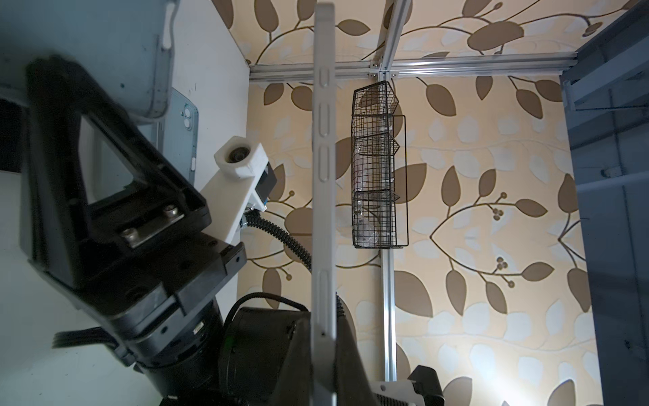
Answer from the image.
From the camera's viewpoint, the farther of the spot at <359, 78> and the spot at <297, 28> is the spot at <359, 78>.
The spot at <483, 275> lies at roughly 61.4 cm from the camera.
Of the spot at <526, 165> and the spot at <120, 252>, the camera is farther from the spot at <526, 165>.
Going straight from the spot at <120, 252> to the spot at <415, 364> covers 70.7 cm.
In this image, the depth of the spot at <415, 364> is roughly 59.7 cm.
